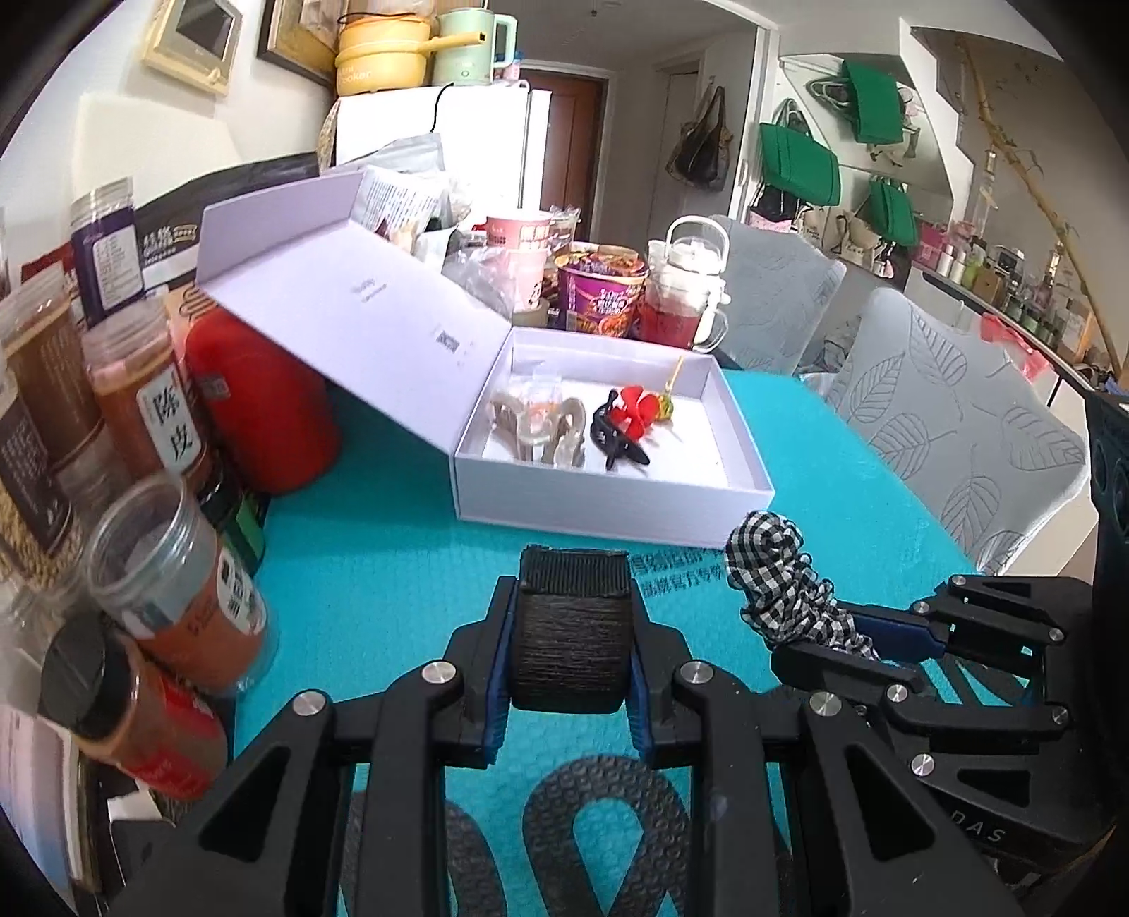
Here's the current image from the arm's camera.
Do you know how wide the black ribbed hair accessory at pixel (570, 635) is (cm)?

2.6 centimeters

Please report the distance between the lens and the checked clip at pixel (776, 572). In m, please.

0.130 meters

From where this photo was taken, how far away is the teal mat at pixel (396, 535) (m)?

0.289 meters

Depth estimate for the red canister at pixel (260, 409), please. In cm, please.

25.8 centimeters

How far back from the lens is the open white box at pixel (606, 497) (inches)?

11.2 inches

